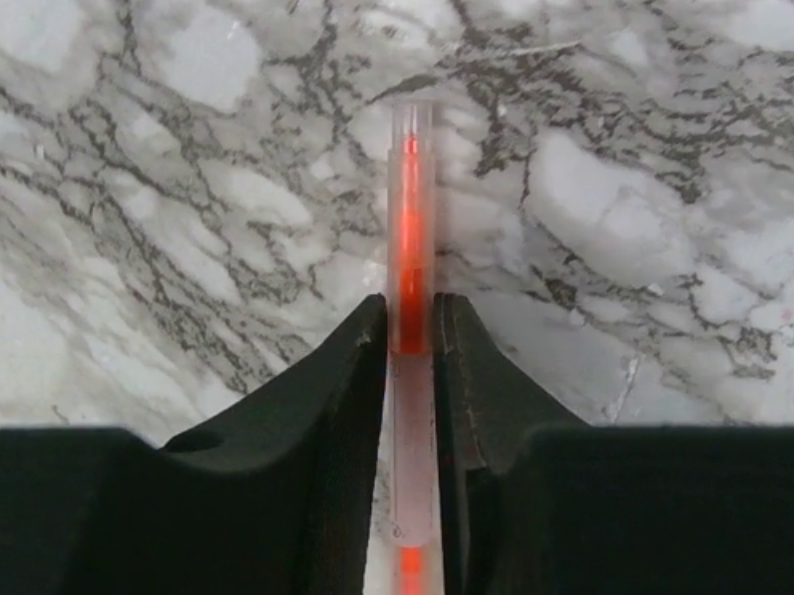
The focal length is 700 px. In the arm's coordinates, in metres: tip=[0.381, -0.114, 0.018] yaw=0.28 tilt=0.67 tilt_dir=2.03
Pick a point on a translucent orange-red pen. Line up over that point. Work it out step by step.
Translucent orange-red pen: at (412, 122)
Going straight down, the gripper lands at: (412, 306)
Gap right in the image ≈ 0.000 m
Gap up in the image ≈ 0.040 m
Image right, in the arm's axes = (cos(yaw), sin(yaw)) = (cos(0.28), sin(0.28)) = (0.961, 0.276)
Image up, in the arm's axes = (-sin(yaw), cos(yaw)) = (-0.276, 0.961)
Move = gap right · image right + gap up · image up = 0.000 · (0.961, 0.276) + 0.040 · (-0.276, 0.961) = (-0.011, 0.038) m
New position = tip + move = (0.381, -0.114) + (-0.011, 0.038) = (0.370, -0.076) m
Distance to move = √((-0.011)² + 0.038²) = 0.040 m
Already lined up (within 0.02 m)? 0.040 ≥ 0.02, so no
